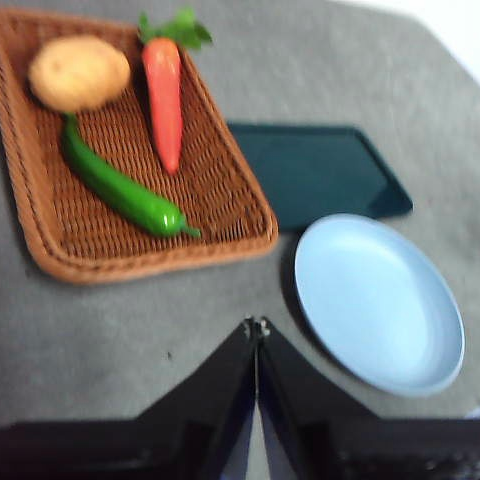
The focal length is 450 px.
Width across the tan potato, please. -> 90 mm.
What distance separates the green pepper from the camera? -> 369 mm.
